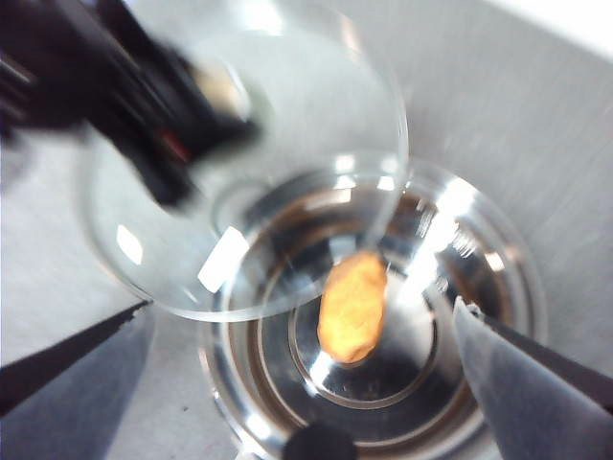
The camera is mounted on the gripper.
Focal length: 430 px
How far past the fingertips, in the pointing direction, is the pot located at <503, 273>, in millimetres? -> ~163 millimetres
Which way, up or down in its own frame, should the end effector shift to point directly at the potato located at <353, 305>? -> down
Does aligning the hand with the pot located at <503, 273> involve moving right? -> yes
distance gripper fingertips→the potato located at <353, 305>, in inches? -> ~7.9 inches
